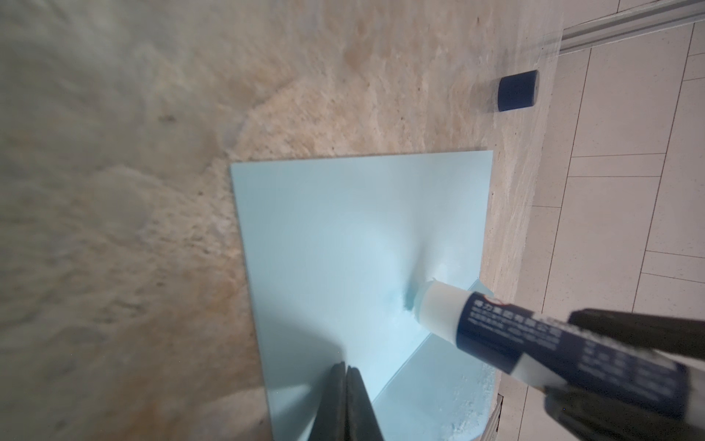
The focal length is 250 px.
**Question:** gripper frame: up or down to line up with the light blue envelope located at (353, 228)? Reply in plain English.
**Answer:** To aim directly at the light blue envelope located at (353, 228), the end effector must shift, in its own frame, up.

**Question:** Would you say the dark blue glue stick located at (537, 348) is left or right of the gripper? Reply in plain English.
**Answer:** The dark blue glue stick lies to the gripper's right.

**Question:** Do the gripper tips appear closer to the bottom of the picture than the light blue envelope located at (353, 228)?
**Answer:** Yes.

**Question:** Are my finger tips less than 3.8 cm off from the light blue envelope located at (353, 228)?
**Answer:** No.

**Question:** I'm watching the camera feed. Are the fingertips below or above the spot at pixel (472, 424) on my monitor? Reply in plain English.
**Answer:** In the picture, the fingertips are above the spot at pixel (472, 424).

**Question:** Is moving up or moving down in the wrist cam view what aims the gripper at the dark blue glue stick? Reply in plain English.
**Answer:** In the camera picture, the jaws need to travel toward the dark blue glue stick by going up.

